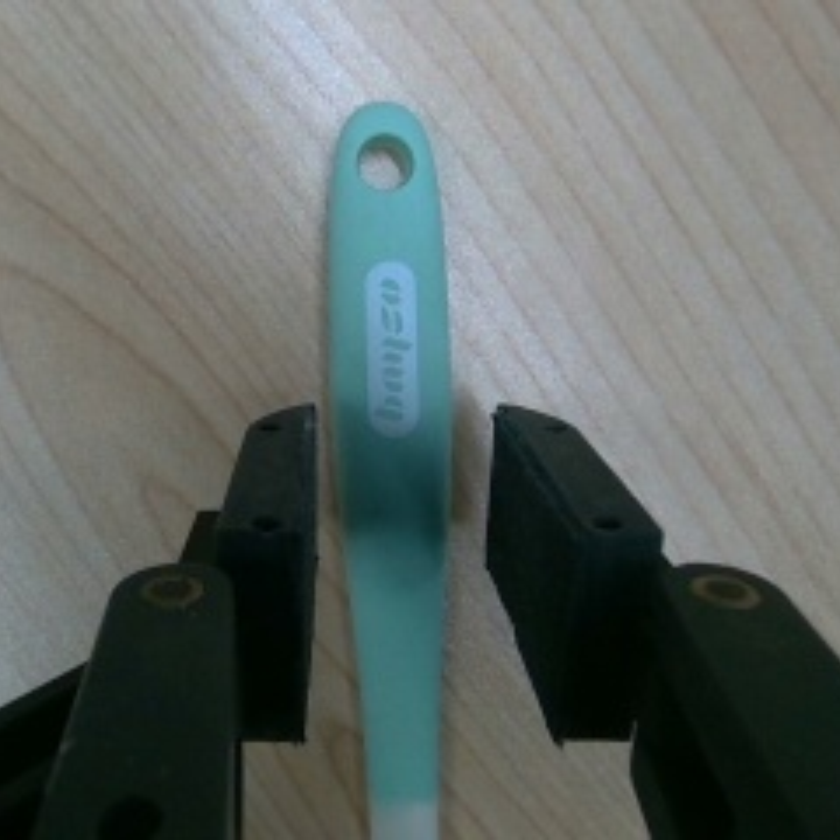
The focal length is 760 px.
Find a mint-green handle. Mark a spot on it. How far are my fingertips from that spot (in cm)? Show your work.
Where the fingertips would meet: at (401, 463), depth: about 11.2 cm
Mint-green handle: at (386, 267), depth: about 9.1 cm
Forward = object depth - fingertip depth = 9.1 - 11.2 = -2.1 cm
Right of the fingertips: about -0.3 cm
Down from the fingertips: about -2.5 cm
Straight-line distance = sqrt(forward^2 + right^2 + down^2) = sqrt((-2.1)^2 + (-0.3)^2 + (-2.5)^2) = 3.3 cm
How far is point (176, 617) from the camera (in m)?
0.064
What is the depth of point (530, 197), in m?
0.115
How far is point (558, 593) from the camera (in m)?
0.075
